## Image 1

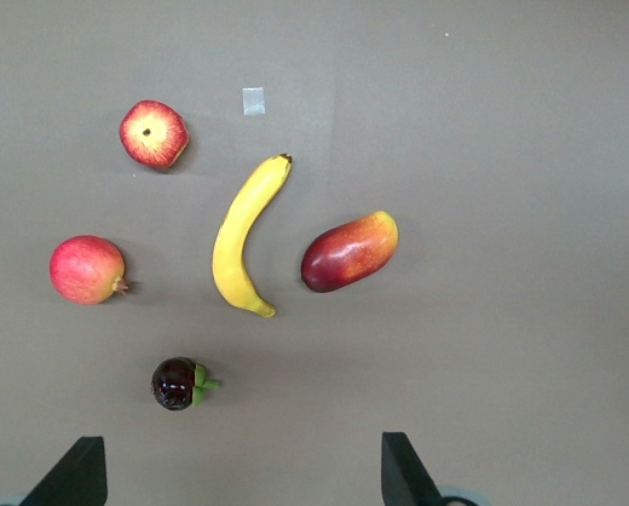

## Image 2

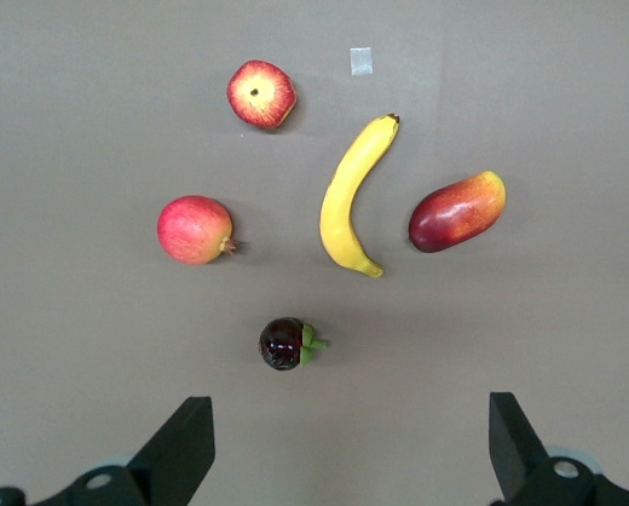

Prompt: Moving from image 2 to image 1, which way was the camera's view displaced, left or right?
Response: right

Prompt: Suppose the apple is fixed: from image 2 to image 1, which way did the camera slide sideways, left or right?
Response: right

